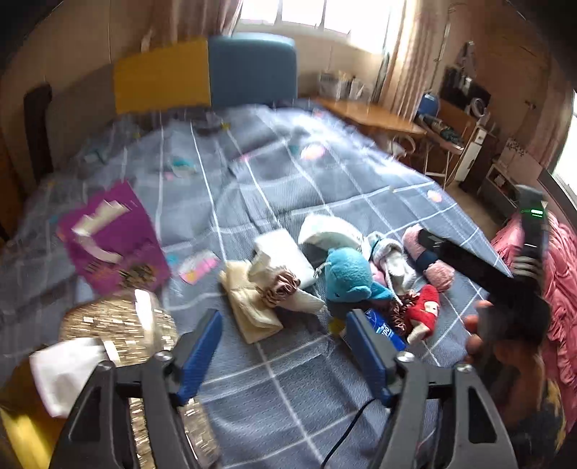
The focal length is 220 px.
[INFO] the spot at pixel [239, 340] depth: 9.9 inches
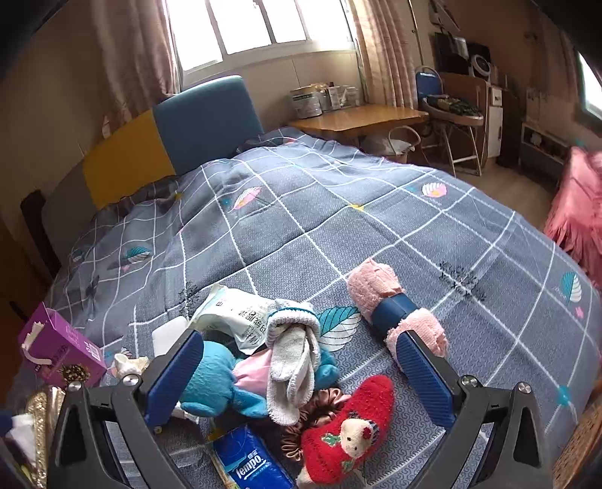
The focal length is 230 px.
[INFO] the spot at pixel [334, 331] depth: 9.4 inches
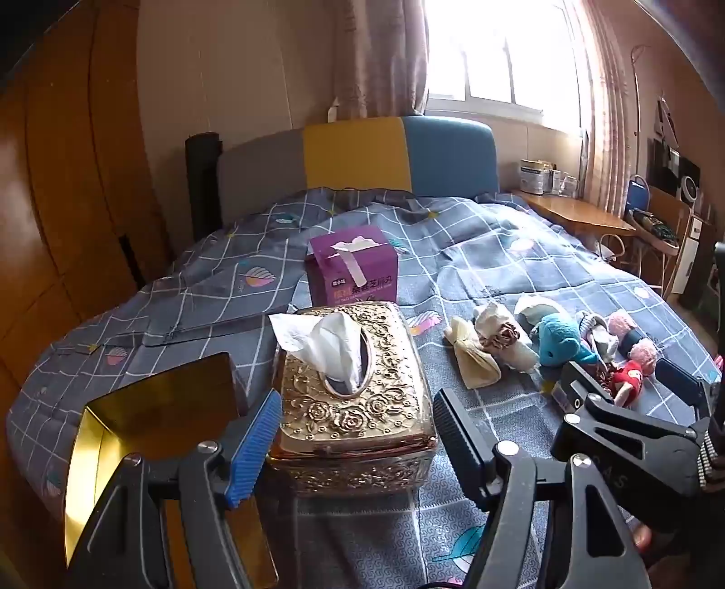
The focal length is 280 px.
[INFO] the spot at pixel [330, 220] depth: 27.4 inches
